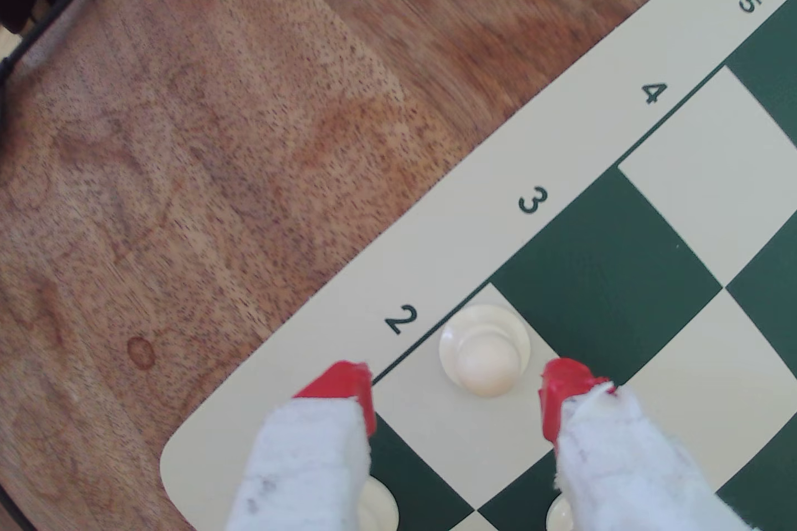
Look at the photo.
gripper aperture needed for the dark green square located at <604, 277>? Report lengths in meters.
Close to 0.036 meters.
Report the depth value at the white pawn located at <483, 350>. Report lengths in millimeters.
The depth is 133 millimeters.
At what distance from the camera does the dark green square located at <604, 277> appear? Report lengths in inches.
5.6 inches or so.
